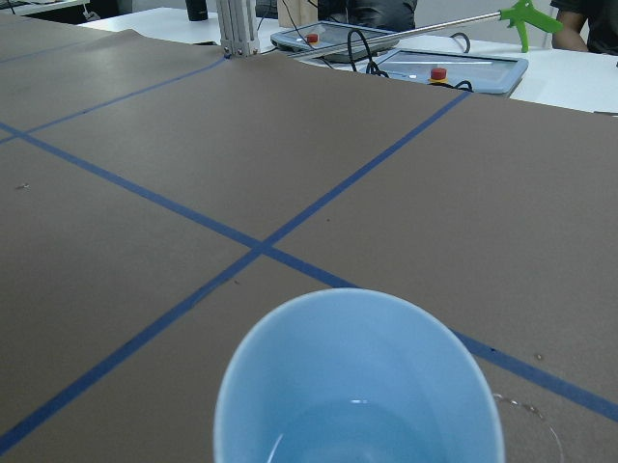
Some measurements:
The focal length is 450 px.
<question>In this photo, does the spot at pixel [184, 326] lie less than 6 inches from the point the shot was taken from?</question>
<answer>no</answer>
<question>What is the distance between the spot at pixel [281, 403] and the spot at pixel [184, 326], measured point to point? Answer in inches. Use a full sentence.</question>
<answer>The spot at pixel [184, 326] lies at a distance from the spot at pixel [281, 403] of about 4.4 inches.</answer>
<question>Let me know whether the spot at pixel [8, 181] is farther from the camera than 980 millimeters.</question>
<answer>no</answer>
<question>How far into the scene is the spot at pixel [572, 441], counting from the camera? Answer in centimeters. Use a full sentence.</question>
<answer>Looking through the camera, the spot at pixel [572, 441] is about 20.4 centimeters away.</answer>
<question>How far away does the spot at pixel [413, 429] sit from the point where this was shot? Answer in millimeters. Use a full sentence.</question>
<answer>The range from the camera to the spot at pixel [413, 429] is 184 millimeters.</answer>
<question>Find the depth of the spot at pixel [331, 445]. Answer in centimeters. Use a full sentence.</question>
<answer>The spot at pixel [331, 445] has a depth from the camera of 18.9 centimeters.</answer>
